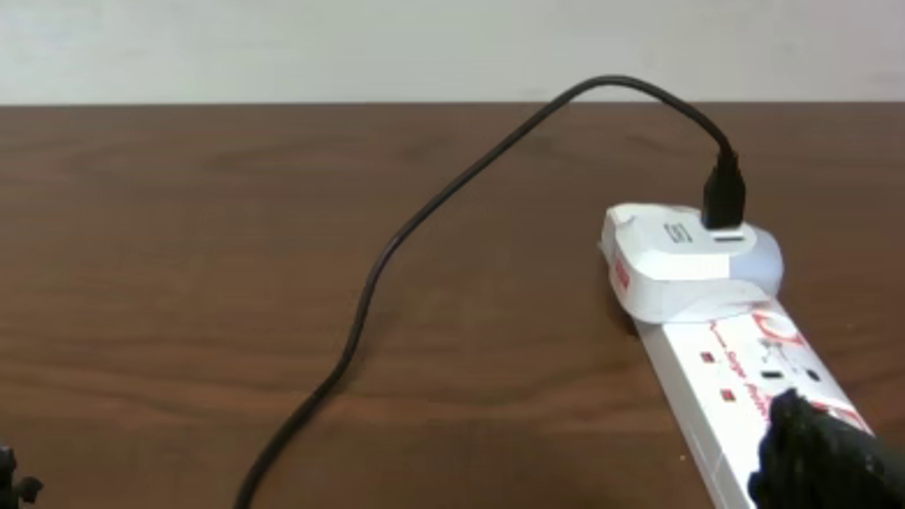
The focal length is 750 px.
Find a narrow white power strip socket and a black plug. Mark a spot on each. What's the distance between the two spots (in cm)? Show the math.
Narrow white power strip socket: at (693, 278), depth ≈ 32.3 cm
Black plug: at (723, 209), depth ≈ 33.2 cm
Gap in the image plane ≈ 3.5 cm
Depth gap = 33.2 - 32.3 = 0.9 cm
Straight-line distance = sqrt(gap in the image plane^2 + depth gap^2) = sqrt(3.5^2 + 0.9^2) = 3.6 cm
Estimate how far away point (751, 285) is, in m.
0.324
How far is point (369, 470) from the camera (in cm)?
30.2
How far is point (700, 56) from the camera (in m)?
0.581
